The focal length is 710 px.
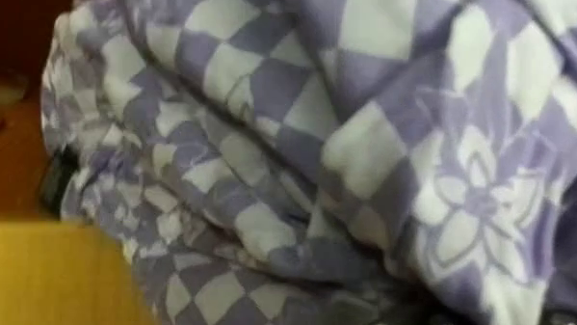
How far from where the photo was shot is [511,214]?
0.120m

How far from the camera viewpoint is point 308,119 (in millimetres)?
138

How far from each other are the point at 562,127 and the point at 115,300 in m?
0.226

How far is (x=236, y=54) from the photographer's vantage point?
14.5 cm

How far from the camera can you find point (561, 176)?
0.123 m

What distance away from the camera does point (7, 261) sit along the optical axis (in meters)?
0.292

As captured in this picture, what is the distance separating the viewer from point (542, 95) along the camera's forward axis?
0.407ft

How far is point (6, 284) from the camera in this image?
11.50 inches

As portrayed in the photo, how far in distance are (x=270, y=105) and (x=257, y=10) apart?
0.021 meters

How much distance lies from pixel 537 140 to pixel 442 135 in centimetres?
1.8

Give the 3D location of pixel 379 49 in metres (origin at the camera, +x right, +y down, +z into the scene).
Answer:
(0.017, -0.020, 0.130)

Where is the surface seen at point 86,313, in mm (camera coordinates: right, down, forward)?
(-84, 64, 300)

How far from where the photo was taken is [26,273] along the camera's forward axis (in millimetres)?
294

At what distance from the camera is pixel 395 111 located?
0.407ft

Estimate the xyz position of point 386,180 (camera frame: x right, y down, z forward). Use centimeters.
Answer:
(1.7, 0.3, 12.2)
